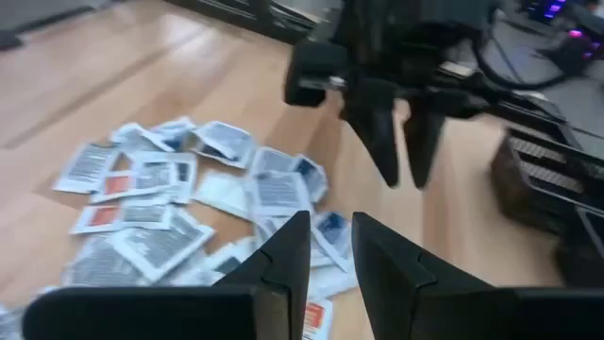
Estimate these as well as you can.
The straight-line distance between the gripper tips and the black basket at (545, 175) is forty centimetres.
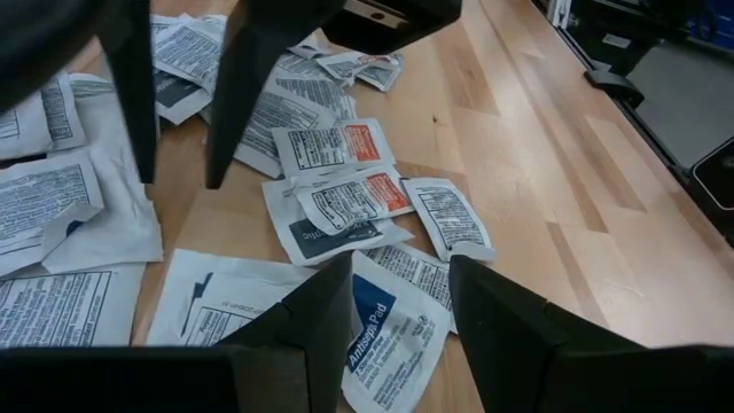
The straight-line distance between the gripper tips and the blue label at (373, 298) is three centimetres.
